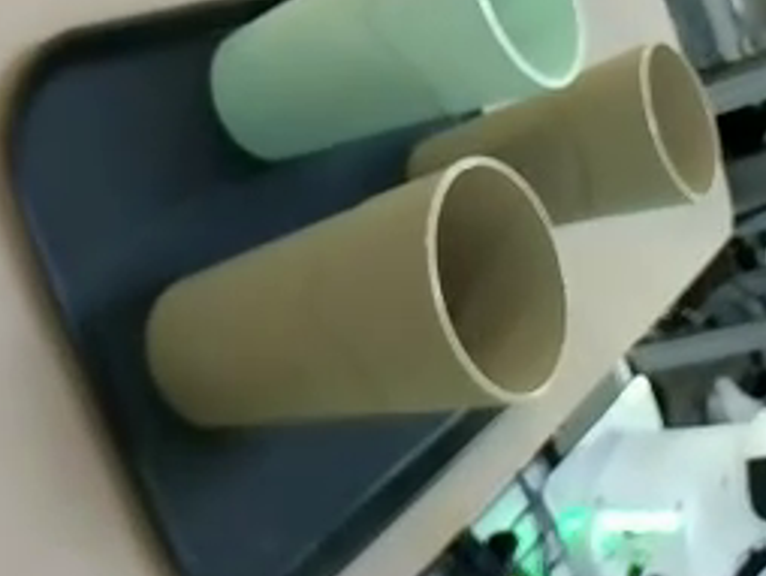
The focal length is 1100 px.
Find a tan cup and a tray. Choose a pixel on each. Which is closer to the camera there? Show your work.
Tan cup: pixel (420, 303), depth ≈ 34.5 cm
Tray: pixel (131, 185), depth ≈ 45.1 cm
Compare the depths: 34.5 < 45.1
Answer: tan cup
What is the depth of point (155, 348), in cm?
43.3
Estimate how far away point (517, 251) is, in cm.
41.5
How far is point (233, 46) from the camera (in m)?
0.50
